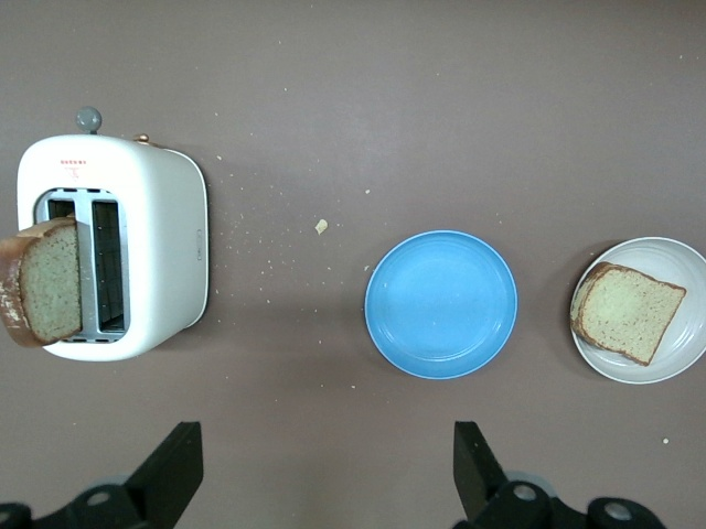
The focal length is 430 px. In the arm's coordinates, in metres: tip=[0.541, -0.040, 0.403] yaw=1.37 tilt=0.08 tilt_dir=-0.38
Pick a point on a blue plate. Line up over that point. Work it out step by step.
Blue plate: at (441, 303)
Going straight down, the gripper lands at: (353, 264)
Offset right in the image ≈ 0.117 m
Offset up in the image ≈ -0.055 m
Image right, in the arm's axes = (cos(yaw), sin(yaw)) = (cos(1.37), sin(1.37)) = (0.199, 0.980)
Image up, in the arm's axes = (-sin(yaw), cos(yaw)) = (-0.980, 0.199)
Move = offset right × image right + offset up × image up = 0.117 × (0.199, 0.980) + (-0.055) × (-0.980, 0.199) = (0.077, 0.104) m
Target = tip + move = (0.541, -0.040) + (0.077, 0.104) = (0.618, 0.064) m
Distance to move = √(0.077² + 0.104²) = 0.129 m
Lined up before the move (within 0.02 m)? 0.129 ≥ 0.02, so no
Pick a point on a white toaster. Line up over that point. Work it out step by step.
White toaster: at (154, 260)
Going straight down, the gripper lands at: (353, 264)
Offset right in the image ≈ -0.191 m
Offset up in the image ≈ 0.032 m
Image right, in the arm's axes = (cos(yaw), sin(yaw)) = (cos(1.37), sin(1.37)) = (0.199, 0.980)
Image up, in the arm's axes = (-sin(yaw), cos(yaw)) = (-0.980, 0.199)
Move = offset right × image right + offset up × image up = -0.191 × (0.199, 0.980) + 0.032 × (-0.980, 0.199) = (-0.069, -0.181) m
Target = tip + move = (0.541, -0.040) + (-0.069, -0.181) = (0.472, -0.221) m
Distance to move = √((-0.069)² + (-0.181)²) = 0.194 m
Lined up before the move (within 0.02 m)? 0.194 ≥ 0.02, so no
